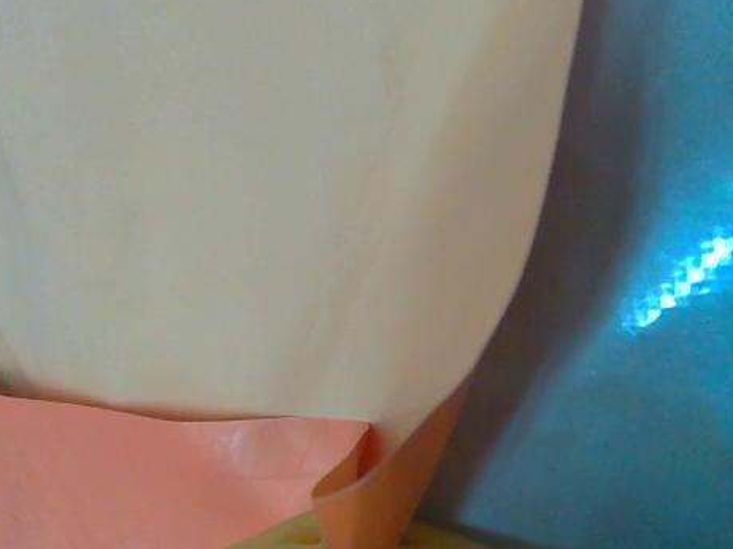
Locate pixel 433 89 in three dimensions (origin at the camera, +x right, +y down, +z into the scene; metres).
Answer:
(0.008, -0.022, 0.075)

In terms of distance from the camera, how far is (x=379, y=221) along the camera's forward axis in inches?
3.25

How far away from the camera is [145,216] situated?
0.113m

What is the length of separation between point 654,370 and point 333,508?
3.7 cm

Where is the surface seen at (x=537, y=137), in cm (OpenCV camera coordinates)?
(1.8, -1.5, 6.8)

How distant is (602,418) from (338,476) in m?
0.034

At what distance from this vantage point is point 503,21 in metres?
0.068

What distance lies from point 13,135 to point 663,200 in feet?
0.441

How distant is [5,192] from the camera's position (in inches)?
5.70

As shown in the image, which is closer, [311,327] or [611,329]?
[611,329]

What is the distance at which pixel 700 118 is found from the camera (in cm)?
5.9

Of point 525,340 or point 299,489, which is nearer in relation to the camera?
point 525,340

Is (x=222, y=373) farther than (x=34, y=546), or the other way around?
(x=34, y=546)

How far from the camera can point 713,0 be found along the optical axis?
57mm

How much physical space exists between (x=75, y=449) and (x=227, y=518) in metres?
0.050

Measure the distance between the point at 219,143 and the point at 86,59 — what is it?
3.9cm

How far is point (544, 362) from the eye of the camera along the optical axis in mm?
72

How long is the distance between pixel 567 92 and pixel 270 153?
0.044 meters

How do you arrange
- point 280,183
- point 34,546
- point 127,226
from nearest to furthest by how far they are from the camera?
point 280,183 → point 127,226 → point 34,546

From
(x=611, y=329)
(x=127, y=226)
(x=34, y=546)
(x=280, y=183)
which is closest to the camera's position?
(x=611, y=329)

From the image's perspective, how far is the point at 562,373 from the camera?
71 millimetres

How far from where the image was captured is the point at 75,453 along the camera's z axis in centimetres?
13.8

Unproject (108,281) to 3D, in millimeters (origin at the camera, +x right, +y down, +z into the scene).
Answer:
(-52, 1, 124)
